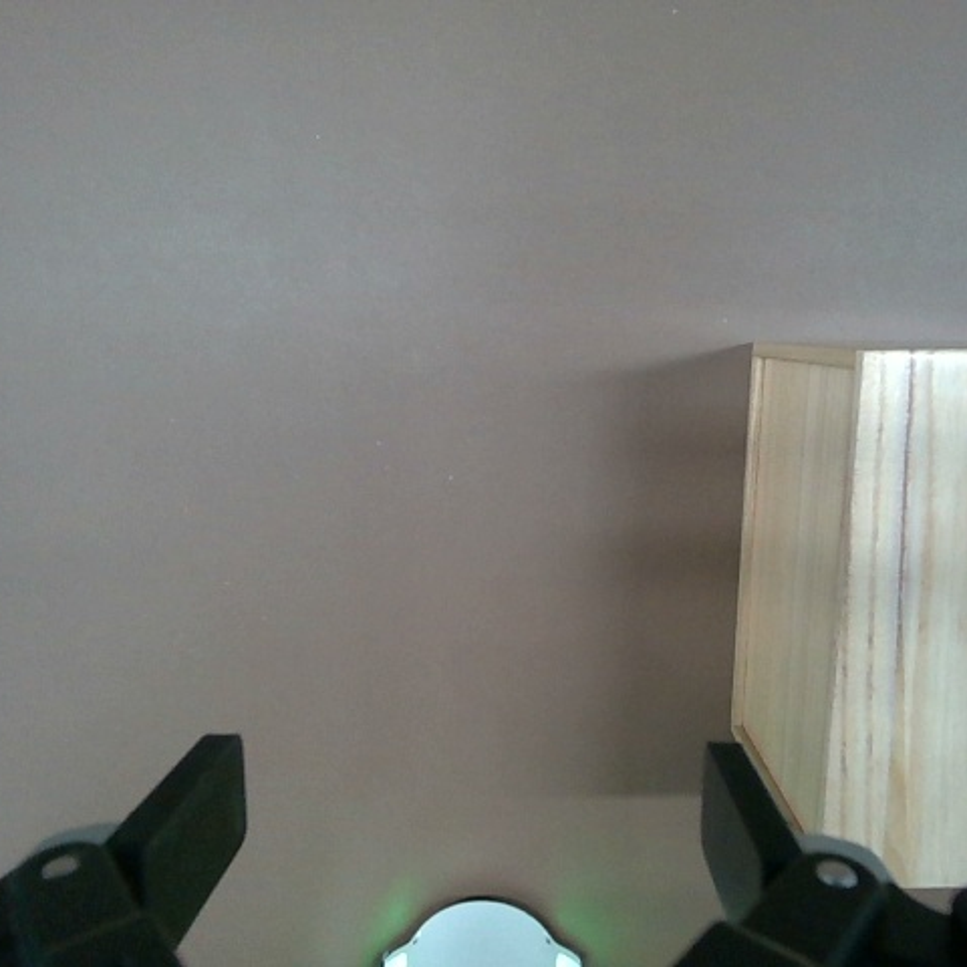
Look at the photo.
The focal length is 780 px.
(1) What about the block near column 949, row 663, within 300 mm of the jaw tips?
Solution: No
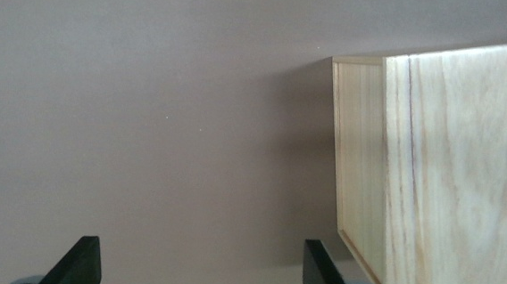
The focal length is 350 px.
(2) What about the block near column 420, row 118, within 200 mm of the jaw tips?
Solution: No
